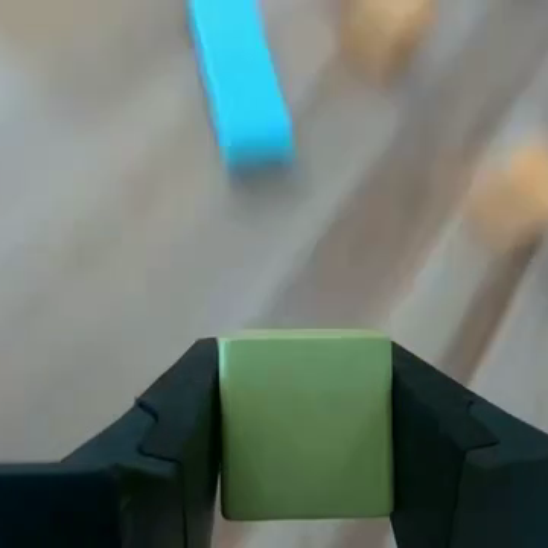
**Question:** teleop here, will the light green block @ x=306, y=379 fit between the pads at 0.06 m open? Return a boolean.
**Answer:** True

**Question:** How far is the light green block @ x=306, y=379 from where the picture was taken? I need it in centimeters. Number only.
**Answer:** 8.4

